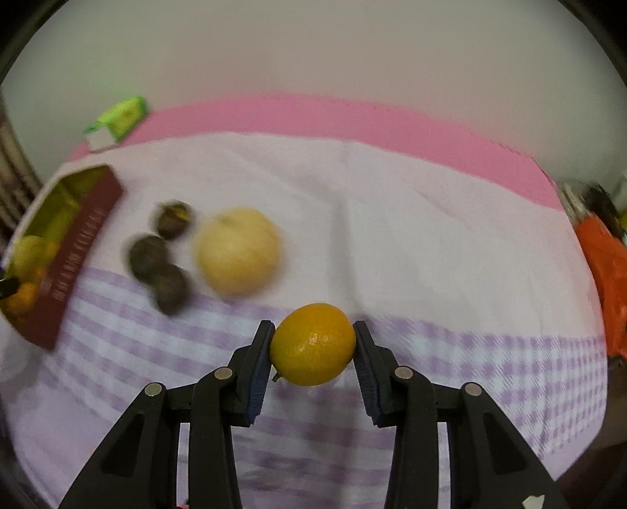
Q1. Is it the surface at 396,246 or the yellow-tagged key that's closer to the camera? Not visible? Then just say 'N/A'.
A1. N/A

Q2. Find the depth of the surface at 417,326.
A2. Estimated at 17.0 centimeters.

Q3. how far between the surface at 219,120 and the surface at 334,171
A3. Somewhere around 23.2 centimeters.

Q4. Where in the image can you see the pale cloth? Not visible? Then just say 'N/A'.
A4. 412,243

